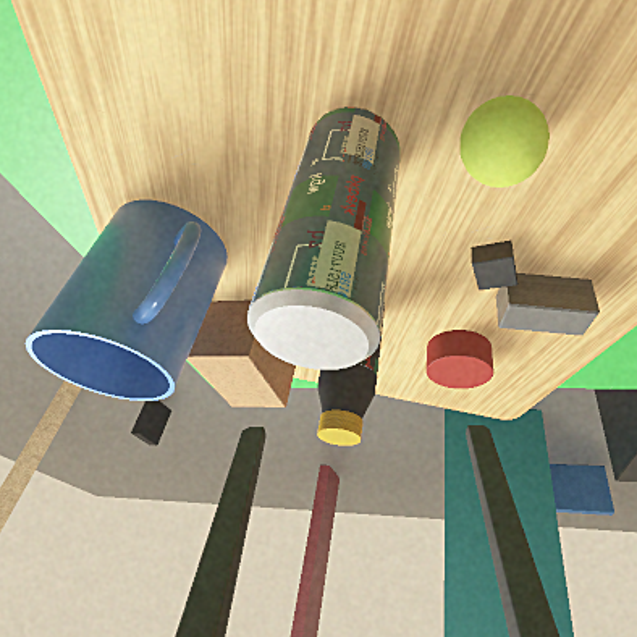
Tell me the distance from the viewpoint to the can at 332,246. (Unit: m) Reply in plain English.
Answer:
The range from the camera to the can at 332,246 is 0.167 m.
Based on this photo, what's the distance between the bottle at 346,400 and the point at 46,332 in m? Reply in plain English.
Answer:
A string stretched from the bottle at 346,400 to the point at 46,332 would measure 0.178 m.
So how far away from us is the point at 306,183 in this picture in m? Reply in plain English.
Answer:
Looking through the camera, the point at 306,183 is about 0.196 m away.
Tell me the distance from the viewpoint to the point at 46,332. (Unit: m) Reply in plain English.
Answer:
The distance between the lens and the point at 46,332 is 0.259 m.
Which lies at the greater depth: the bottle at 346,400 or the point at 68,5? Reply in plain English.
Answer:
Between the bottle at 346,400 and the point at 68,5, the greater distance from the camera belongs to the bottle at 346,400.
